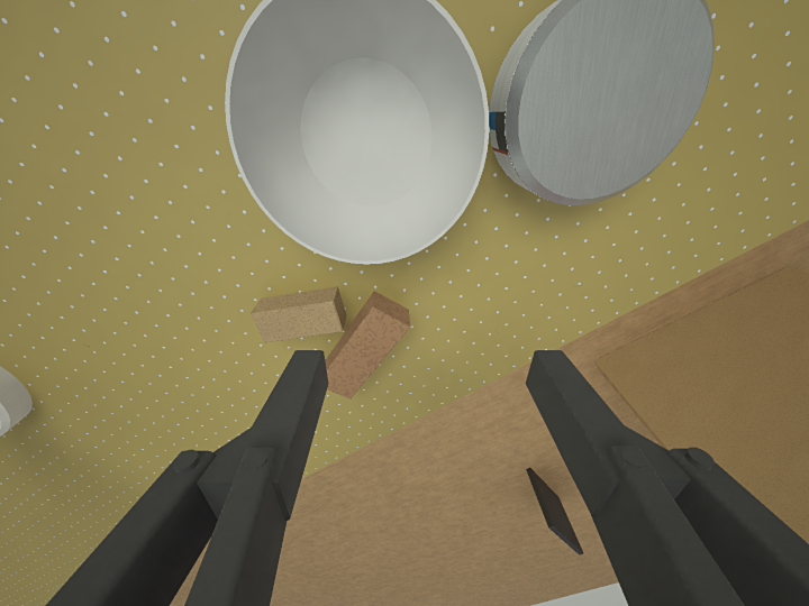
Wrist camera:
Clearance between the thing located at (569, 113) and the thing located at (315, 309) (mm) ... 122
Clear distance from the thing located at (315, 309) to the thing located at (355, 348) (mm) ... 6
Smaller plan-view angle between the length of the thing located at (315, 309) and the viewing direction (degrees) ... 85
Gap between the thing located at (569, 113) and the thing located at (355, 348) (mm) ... 104
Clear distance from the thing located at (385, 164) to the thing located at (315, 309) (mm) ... 42
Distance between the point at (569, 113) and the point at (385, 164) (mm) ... 86
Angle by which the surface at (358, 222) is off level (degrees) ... 55
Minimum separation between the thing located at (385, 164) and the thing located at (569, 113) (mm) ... 12
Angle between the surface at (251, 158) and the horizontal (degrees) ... 79
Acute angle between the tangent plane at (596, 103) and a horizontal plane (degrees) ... 0
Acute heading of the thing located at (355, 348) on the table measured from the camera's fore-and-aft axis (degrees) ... 38
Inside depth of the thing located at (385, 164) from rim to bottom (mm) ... 38
